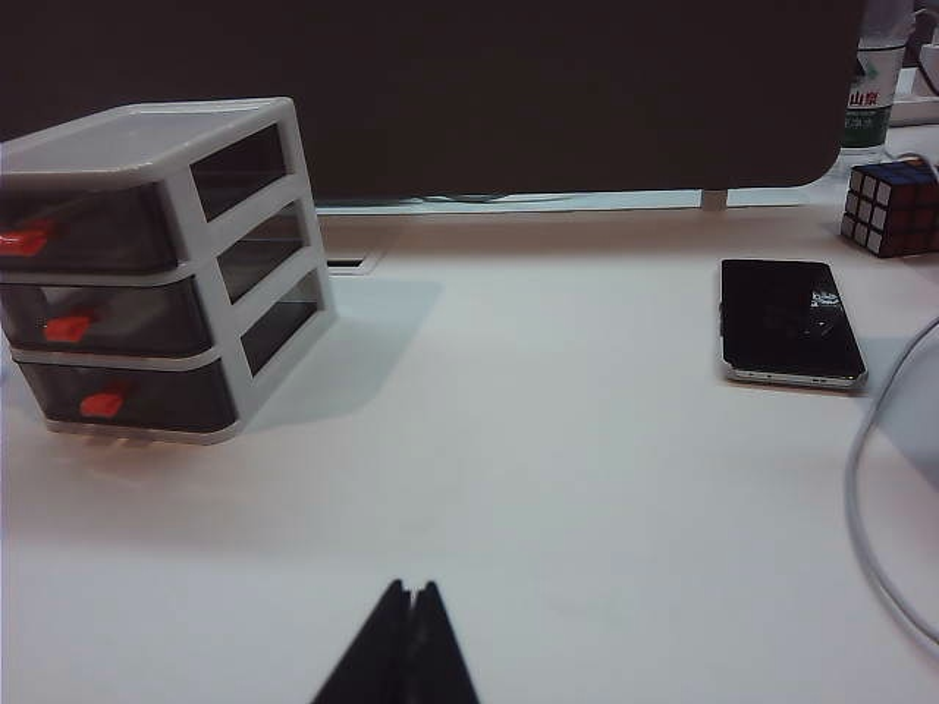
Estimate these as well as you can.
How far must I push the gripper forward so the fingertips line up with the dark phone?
To be level with the dark phone, the gripper must still advance 31.2 centimeters.
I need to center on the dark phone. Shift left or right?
Measured against the claw, the dark phone lies right.
